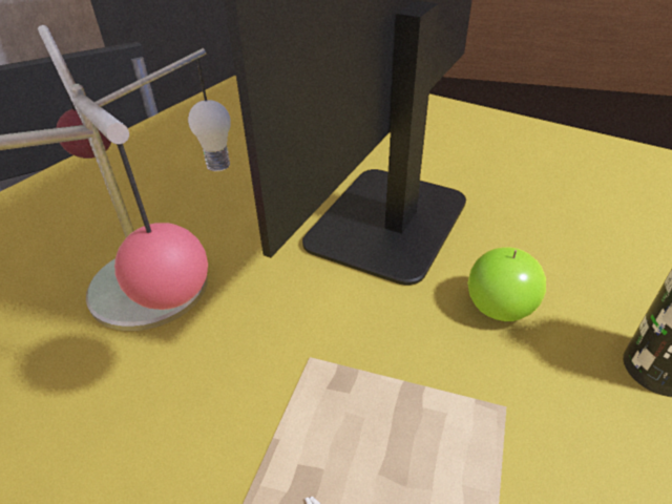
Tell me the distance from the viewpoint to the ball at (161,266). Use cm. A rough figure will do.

36 cm

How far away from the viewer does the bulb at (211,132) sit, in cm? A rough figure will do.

51 cm

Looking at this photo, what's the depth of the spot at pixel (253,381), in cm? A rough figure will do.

50 cm

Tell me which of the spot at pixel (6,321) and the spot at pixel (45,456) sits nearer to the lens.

The spot at pixel (45,456)

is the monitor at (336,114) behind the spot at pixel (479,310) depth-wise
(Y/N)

N

